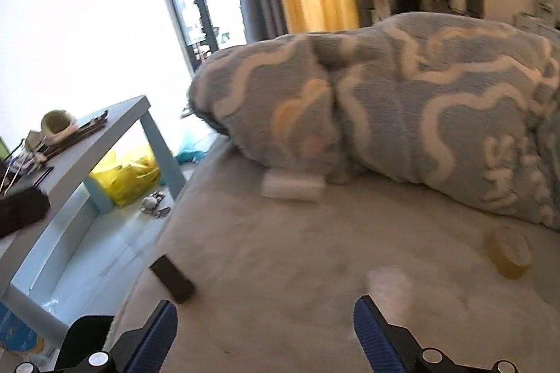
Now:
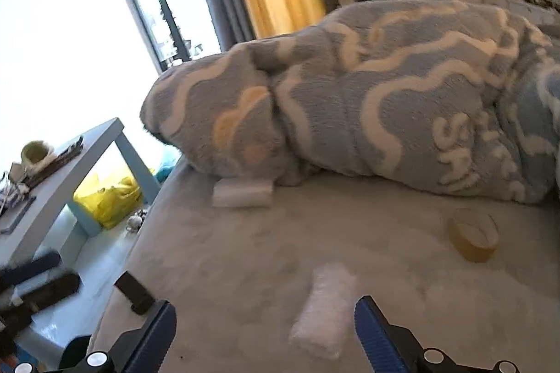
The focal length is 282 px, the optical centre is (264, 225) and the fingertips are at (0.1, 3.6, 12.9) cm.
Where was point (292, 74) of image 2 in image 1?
[354, 73]
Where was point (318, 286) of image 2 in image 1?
[377, 288]
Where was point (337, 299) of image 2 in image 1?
[395, 302]
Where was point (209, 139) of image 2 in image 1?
[267, 126]
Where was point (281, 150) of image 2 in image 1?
[336, 147]
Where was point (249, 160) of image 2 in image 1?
[304, 152]
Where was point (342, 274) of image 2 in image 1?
[400, 278]
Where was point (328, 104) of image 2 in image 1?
[389, 108]
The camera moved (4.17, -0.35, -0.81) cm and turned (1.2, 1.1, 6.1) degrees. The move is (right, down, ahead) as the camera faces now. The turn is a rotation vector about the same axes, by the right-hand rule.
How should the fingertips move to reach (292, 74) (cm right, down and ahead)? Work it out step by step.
Match in image 1: (354, 73)
Lens distortion: too large to triangulate
Depth by eye ≈ 26.0 cm
Right of the camera ≈ 2.9 cm
Down from the camera ≈ -15.6 cm
From the fingertips = (right, down, depth) - fingertips = (2.9, -15.6, 26.0) - (0.1, 3.6, 12.9) = (2.8, -19.2, 13.1) cm
Between the fingers? no
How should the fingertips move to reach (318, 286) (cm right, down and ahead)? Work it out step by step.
Match in image 1: (377, 288)
Lens distortion: too large to triangulate
Depth by eye ≈ 19.1 cm
Right of the camera ≈ 3.8 cm
Down from the camera ≈ 4.2 cm
From the fingertips = (right, down, depth) - fingertips = (3.8, 4.2, 19.1) - (0.1, 3.6, 12.9) = (3.7, 0.6, 6.2) cm
Between the fingers? no
